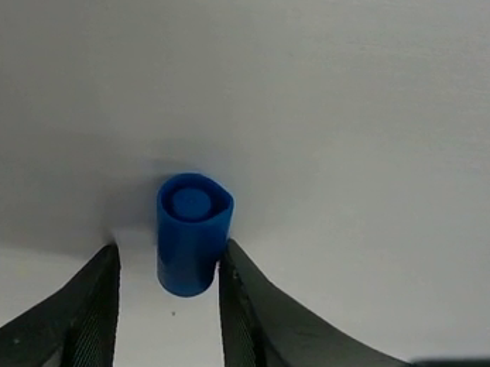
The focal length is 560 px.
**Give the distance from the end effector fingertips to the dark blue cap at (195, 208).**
Looks like 0.029 metres.

